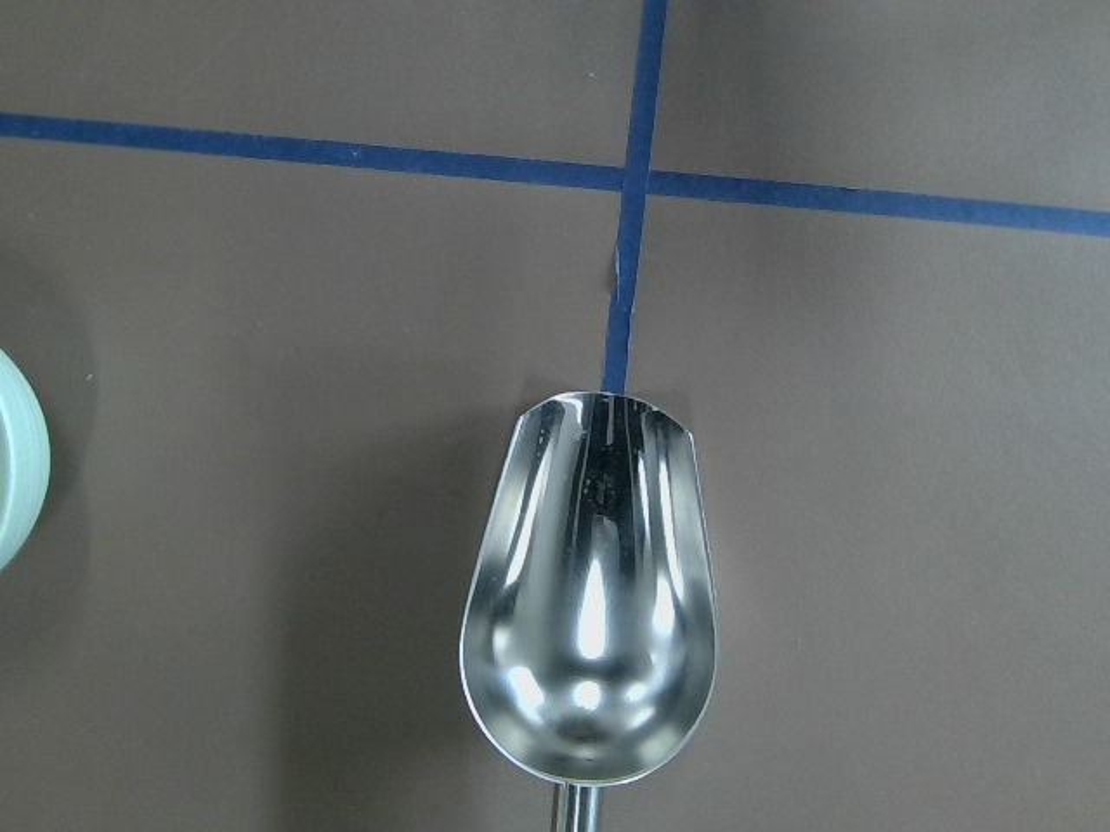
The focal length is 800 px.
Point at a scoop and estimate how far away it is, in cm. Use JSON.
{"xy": [590, 607], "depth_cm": 31.1}
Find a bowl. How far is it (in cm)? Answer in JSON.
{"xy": [18, 460], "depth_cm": 32.4}
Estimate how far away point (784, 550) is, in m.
0.336
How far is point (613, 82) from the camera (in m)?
0.332
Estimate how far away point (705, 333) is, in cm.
33.4
